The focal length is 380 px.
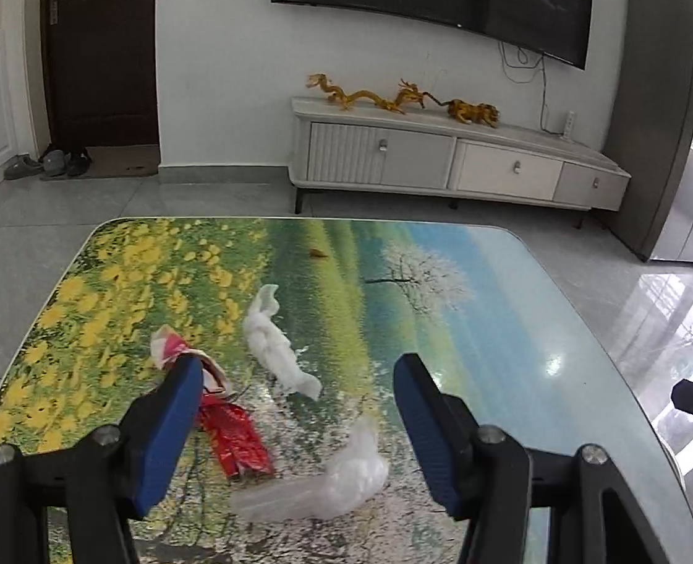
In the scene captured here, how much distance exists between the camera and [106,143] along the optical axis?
75.95 inches

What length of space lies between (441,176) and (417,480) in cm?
141.8

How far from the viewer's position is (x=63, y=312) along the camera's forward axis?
0.29m

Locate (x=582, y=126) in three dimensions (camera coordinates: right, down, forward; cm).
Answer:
(138.7, -84.8, 174.6)

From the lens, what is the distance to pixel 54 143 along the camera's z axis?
1.81 metres

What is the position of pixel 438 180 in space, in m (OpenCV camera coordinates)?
(0.385, -0.409, 1.493)

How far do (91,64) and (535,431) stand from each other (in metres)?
2.55

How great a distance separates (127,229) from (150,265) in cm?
9.4

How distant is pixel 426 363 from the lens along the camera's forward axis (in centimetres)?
31.3

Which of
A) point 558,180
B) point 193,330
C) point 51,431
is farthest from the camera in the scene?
point 558,180

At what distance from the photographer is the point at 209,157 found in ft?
5.13

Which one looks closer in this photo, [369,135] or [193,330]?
[193,330]

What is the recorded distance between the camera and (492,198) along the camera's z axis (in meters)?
1.60

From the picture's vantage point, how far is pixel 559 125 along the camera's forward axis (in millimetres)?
1727

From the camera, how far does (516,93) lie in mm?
1586

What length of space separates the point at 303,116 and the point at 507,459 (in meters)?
1.33

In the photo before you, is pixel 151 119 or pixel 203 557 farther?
pixel 151 119

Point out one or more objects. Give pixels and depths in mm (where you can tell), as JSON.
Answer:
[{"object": "clear crinkled plastic bag", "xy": [335, 475]}, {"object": "twisted white paper tissue", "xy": [274, 344], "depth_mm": 278}, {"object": "glossy table", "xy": [521, 313], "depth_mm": 382}, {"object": "crumpled red-and-white foil wrapper", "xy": [237, 431], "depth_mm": 225}, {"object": "small brown scrap", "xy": [318, 252], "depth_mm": 422}]
